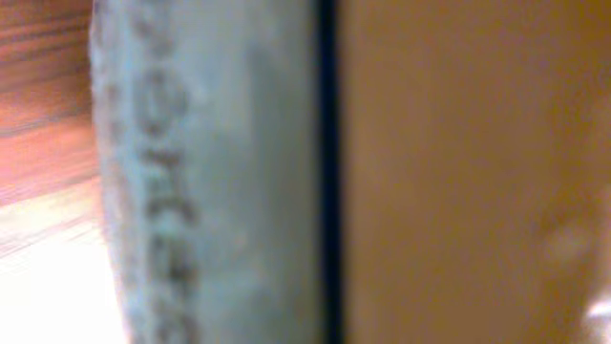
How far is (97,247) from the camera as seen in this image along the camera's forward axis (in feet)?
0.522

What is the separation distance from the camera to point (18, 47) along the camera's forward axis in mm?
133

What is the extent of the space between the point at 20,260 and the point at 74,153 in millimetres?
54

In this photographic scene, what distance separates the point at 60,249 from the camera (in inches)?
5.92

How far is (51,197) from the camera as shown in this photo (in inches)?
5.73

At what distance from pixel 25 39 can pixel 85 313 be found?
134mm

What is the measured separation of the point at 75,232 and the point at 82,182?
0.084 feet

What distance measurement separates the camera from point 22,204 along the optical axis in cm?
14.0

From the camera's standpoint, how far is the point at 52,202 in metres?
0.146

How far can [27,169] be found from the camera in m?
0.140

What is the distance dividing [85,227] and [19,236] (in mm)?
25

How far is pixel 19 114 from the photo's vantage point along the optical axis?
0.445 feet

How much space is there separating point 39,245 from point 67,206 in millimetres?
21

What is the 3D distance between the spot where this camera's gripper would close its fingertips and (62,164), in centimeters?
13.1

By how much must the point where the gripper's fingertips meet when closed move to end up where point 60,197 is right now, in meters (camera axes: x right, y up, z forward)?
(-0.116, 0.022, 0.053)

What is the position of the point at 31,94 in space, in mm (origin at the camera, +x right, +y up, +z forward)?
(-121, 34, 137)

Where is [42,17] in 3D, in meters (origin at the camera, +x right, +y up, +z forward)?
(-0.115, 0.068, 0.136)

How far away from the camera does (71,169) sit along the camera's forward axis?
14.9 centimetres

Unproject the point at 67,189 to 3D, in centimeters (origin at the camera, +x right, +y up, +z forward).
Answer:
(-11.4, -0.9, 14.9)
